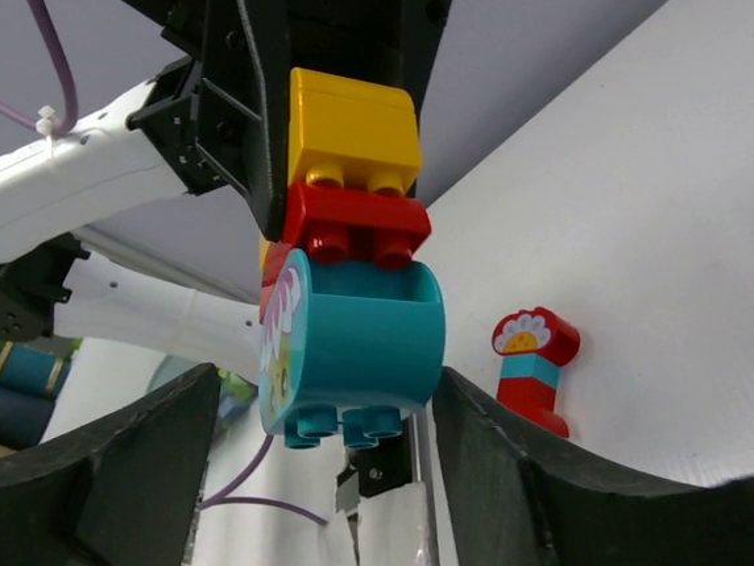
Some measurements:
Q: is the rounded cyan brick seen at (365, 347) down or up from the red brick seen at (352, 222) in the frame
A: down
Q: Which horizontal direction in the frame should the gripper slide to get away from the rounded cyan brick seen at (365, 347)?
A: left
